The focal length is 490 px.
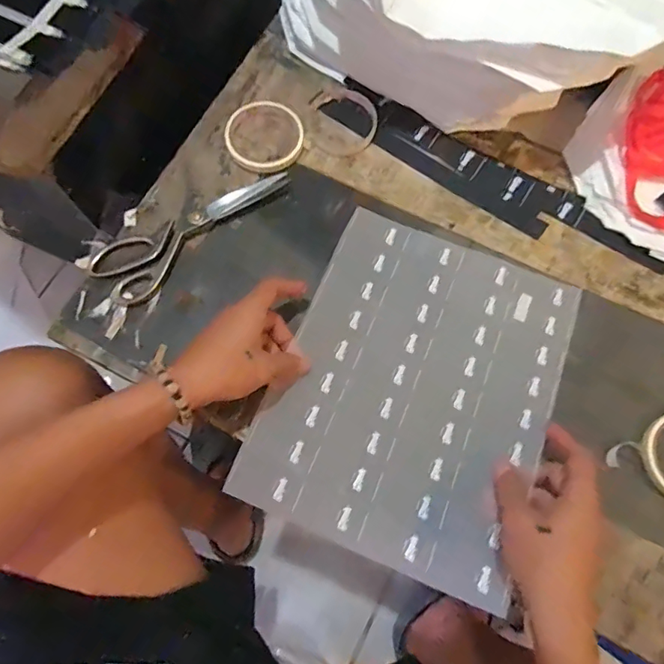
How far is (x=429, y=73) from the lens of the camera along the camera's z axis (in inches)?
22.01

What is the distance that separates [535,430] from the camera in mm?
449

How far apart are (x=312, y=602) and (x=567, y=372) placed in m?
0.554

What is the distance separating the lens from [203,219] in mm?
528

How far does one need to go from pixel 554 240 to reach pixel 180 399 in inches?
16.72

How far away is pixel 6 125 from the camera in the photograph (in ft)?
1.720

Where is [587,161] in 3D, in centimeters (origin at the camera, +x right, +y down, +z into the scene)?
(28.9, -19.2, 55.4)

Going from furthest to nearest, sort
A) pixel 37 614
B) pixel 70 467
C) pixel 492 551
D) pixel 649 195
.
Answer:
pixel 649 195
pixel 37 614
pixel 492 551
pixel 70 467

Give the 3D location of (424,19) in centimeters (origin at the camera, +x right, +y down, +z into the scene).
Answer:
(8.8, -29.7, 46.5)

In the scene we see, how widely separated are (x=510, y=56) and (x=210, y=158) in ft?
1.079

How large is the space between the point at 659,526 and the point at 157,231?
0.560 metres

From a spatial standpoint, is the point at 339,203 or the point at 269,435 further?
the point at 339,203

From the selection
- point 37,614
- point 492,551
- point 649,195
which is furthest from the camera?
point 649,195

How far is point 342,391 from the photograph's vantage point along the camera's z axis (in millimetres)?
479

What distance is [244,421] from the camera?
1.532ft

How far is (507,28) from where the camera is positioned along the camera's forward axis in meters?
0.459

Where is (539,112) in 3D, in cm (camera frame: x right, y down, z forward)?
(24.4, -25.7, 57.6)

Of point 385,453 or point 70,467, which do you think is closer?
point 70,467

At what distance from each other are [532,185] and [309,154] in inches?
10.08

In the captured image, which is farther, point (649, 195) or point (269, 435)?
point (649, 195)

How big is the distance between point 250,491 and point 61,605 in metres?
0.222

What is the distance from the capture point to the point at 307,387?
473 mm

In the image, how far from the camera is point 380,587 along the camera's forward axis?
2.547 feet
